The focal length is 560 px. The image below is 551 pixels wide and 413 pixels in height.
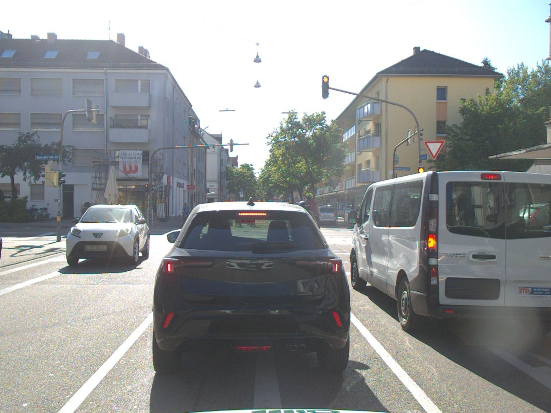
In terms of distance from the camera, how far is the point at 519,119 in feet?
125

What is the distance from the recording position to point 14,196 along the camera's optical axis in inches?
1654

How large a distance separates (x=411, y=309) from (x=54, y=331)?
14.5 ft

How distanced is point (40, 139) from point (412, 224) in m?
45.3

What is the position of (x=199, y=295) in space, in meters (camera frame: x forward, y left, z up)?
(4.63, 0.63, -0.71)

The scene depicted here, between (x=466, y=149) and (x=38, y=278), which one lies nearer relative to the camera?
(x=38, y=278)

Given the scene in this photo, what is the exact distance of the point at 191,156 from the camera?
66.5 metres

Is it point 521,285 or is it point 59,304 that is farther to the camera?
point 59,304

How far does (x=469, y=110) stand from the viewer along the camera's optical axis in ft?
135

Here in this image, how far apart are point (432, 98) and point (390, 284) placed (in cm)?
4213

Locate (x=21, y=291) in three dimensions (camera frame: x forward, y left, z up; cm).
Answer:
(987, 454, -145)

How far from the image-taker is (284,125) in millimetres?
55860

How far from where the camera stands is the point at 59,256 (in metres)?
17.0

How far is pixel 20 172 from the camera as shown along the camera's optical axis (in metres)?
46.2

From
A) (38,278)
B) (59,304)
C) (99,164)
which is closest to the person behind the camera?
(59,304)

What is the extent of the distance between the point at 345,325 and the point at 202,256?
1.34m

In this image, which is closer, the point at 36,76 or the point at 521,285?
the point at 521,285

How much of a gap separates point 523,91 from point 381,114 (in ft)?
47.1

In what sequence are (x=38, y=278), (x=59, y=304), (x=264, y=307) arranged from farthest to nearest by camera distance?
(x=38, y=278)
(x=59, y=304)
(x=264, y=307)

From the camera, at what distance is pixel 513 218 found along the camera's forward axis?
7.02 m

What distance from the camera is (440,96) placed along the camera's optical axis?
50.4 metres

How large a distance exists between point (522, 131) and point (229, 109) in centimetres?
2268

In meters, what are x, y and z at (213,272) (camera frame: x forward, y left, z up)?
(4.56, 0.51, -0.52)
